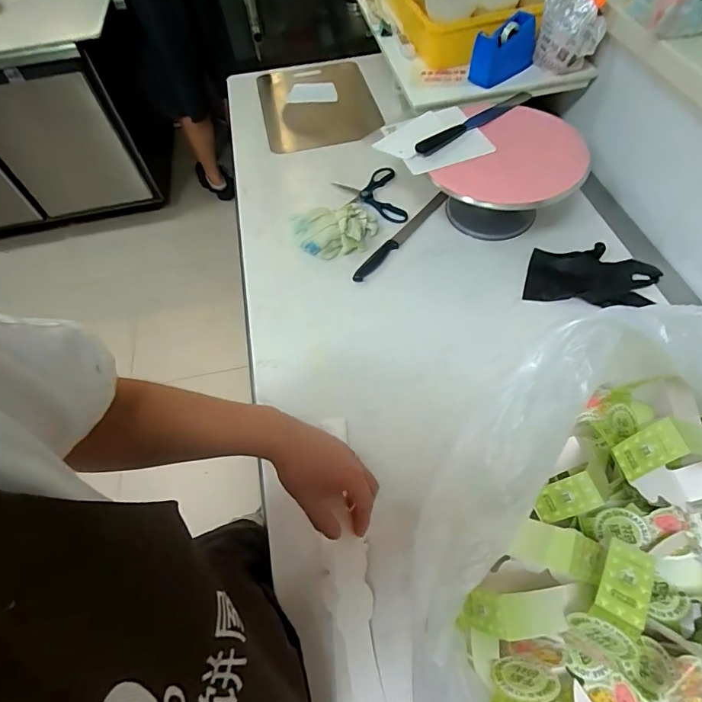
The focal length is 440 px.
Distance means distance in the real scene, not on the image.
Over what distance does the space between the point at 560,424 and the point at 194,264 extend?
1.776m

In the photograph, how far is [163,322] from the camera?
1.888 metres

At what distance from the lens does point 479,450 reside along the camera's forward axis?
418mm

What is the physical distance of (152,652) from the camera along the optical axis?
0.265 meters

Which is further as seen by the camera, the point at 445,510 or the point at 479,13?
the point at 479,13

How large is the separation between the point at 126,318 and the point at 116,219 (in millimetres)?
631

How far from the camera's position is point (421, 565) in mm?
427

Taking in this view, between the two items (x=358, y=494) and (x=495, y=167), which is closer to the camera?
(x=358, y=494)

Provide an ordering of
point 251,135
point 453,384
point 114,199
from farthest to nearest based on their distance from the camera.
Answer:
point 114,199 → point 251,135 → point 453,384

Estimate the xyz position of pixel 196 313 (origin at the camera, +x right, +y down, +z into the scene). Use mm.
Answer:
(-647, -159, 1854)

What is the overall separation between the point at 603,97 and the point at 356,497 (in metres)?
0.923

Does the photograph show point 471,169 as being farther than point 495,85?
No

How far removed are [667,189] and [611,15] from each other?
1.101 feet

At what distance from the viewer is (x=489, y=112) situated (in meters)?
0.826

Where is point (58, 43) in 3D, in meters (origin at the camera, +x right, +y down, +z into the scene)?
(-1.042, -1.099, 1.560)

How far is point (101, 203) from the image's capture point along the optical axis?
210.7 centimetres

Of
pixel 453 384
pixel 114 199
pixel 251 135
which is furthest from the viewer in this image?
pixel 114 199

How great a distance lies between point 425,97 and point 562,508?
0.875 meters

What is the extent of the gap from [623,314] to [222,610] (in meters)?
0.423

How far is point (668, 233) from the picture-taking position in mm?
787

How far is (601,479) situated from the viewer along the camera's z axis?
50.2 centimetres

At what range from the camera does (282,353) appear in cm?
76.6

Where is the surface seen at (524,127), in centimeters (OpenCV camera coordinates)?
(30.7, -39.6, 76.1)
